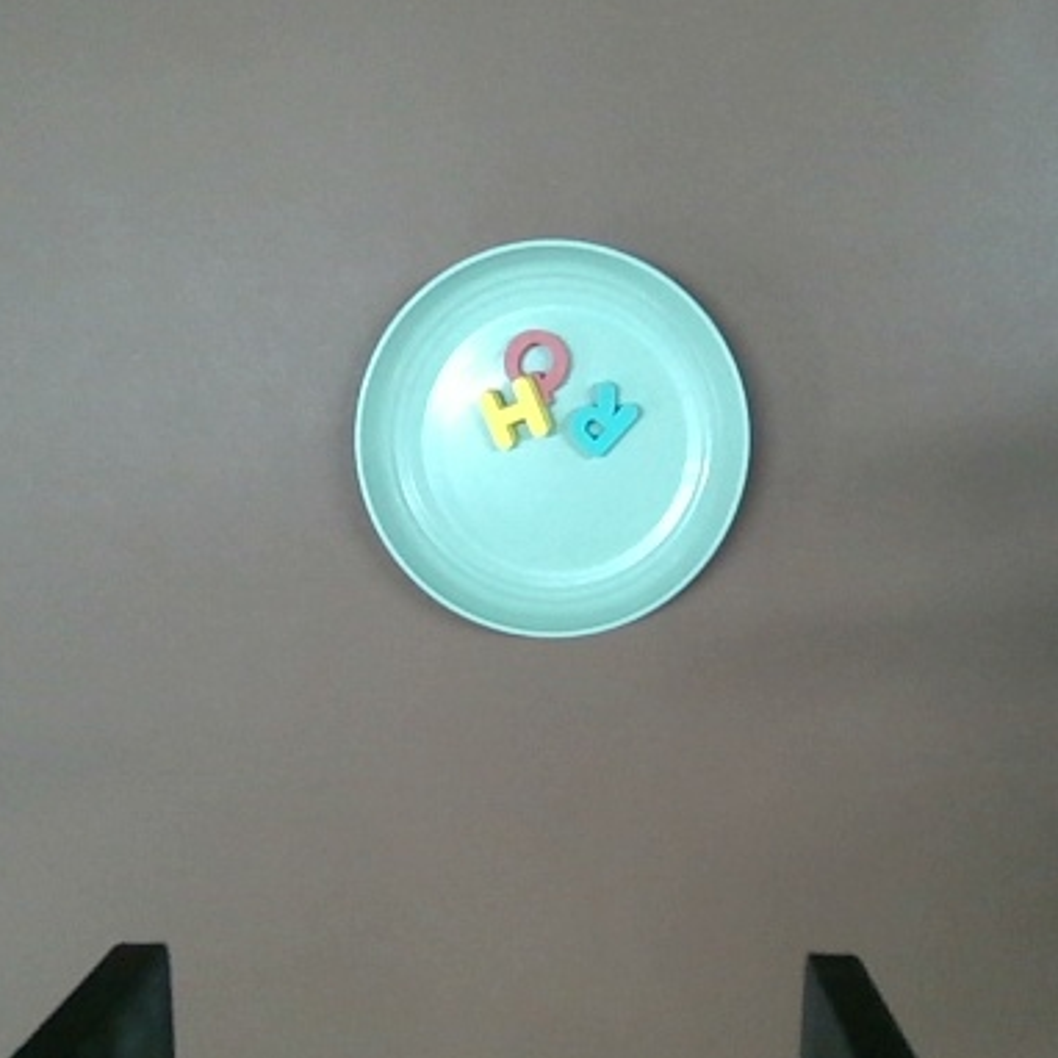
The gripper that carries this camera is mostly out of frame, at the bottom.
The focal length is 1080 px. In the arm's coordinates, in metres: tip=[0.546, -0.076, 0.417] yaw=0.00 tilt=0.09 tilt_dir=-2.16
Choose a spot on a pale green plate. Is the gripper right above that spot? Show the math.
Pale green plate: pixel (414, 522)
Going straight down, the gripper lands at: (576, 593)
Offset right in the image ≈ -0.085 m
Offset up in the image ≈ 0.039 m
Image right, in the arm's axes = (cos(yaw), sin(yaw)) = (cos(0.00), sin(0.00)) = (1.000, 0.000)
Image up, in the arm's axes = (-sin(yaw), cos(yaw)) = (0.000, 1.000)
Move = offset right × image right + offset up × image up = -0.085 × (1.000, 0.000) + 0.039 × (0.000, 1.000) = (-0.085, 0.039) m
Goal = tip + move = (0.546, -0.076) + (-0.085, 0.039) = (0.461, -0.037) m
Length of the move = √((-0.085)² + 0.039²) = 0.094 m
Lined up (within 0.02 m)? 0.094 ≥ 0.02, so no
